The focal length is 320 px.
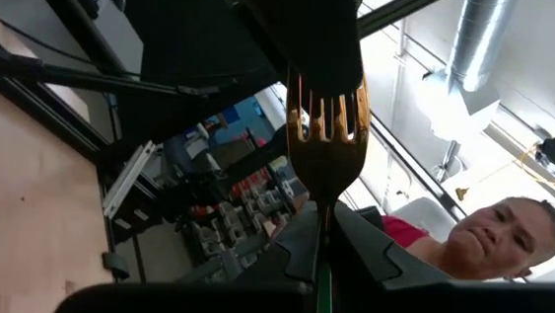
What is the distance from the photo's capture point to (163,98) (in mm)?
561

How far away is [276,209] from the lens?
3.451m

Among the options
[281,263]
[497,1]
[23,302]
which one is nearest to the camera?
[281,263]

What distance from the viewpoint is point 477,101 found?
2.309m

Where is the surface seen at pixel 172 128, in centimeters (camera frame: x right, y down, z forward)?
(-19.8, -5.2, 61.2)

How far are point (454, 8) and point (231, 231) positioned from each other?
115.34 inches

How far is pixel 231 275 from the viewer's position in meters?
1.976

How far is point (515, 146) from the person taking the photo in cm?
261.4

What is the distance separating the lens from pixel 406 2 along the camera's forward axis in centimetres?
62.9

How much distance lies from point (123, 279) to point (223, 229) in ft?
10.202

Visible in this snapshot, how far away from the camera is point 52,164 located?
47.9cm

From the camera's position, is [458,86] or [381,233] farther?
[458,86]

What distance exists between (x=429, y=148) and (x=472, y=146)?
2.284ft

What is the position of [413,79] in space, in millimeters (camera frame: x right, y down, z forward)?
(1469, -830, 3371)

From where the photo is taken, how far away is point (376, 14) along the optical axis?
2.049ft

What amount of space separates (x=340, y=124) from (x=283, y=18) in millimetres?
33

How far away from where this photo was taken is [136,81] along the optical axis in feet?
1.736

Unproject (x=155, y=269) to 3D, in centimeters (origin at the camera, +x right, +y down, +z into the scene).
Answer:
(-96.4, 88.9, 255.7)

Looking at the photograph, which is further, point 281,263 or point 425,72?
point 425,72

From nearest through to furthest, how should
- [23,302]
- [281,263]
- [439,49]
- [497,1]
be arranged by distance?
[281,263], [23,302], [497,1], [439,49]

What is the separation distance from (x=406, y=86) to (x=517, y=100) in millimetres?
1248

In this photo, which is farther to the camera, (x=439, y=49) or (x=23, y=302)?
(x=439, y=49)

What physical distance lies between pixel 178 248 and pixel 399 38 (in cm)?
314.4
